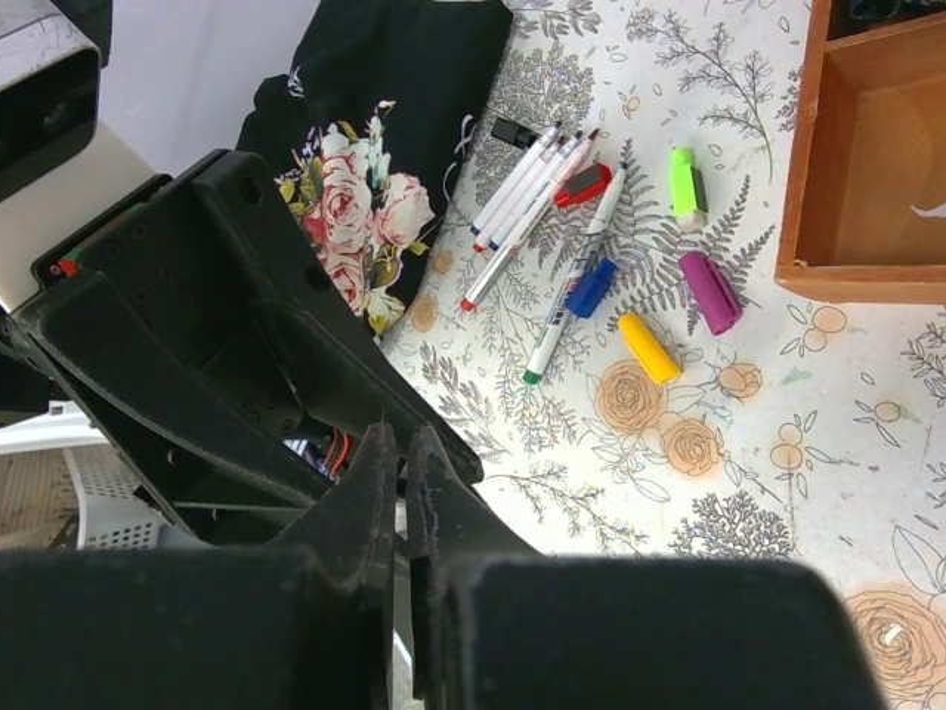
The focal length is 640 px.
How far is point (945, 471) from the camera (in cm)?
23.6
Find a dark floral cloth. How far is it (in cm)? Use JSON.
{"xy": [358, 126], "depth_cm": 48.8}
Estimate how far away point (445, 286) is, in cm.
45.1
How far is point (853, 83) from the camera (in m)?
0.25
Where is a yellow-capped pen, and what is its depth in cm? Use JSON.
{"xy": [654, 358], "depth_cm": 31.8}
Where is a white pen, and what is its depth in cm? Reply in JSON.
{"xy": [549, 136], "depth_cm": 38.3}
